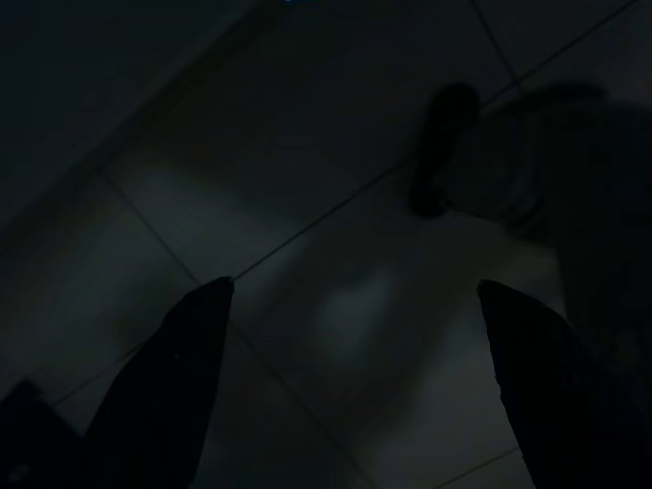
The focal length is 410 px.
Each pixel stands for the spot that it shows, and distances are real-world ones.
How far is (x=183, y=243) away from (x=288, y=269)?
0.555 ft

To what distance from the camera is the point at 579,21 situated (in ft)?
1.58

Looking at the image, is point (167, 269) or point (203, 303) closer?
point (203, 303)

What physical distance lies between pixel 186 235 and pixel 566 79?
560 millimetres

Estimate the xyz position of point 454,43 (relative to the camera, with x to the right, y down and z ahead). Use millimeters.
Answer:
(160, -251, 505)

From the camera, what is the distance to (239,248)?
2.057ft

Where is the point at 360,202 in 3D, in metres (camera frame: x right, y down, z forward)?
(0.046, -0.059, 0.567)

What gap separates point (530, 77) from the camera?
0.51 metres

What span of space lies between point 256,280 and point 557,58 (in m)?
0.50

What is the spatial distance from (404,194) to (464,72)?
0.17m

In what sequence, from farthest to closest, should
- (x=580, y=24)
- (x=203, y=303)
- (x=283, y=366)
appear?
1. (x=283, y=366)
2. (x=580, y=24)
3. (x=203, y=303)

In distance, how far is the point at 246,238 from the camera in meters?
0.62

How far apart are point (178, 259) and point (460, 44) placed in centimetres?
50.1

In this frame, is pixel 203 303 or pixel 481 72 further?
pixel 481 72

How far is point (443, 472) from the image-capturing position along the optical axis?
28.69 inches

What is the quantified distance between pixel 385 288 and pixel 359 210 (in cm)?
12.9

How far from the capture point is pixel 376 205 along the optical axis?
569mm

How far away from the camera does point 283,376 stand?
677 millimetres

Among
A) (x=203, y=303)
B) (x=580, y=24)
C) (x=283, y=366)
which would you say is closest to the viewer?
(x=203, y=303)

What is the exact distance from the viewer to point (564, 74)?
50.1 cm

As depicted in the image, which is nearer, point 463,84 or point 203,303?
point 203,303

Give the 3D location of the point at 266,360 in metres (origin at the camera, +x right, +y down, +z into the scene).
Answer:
(-0.099, 0.188, 0.663)

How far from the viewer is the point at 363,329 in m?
0.64
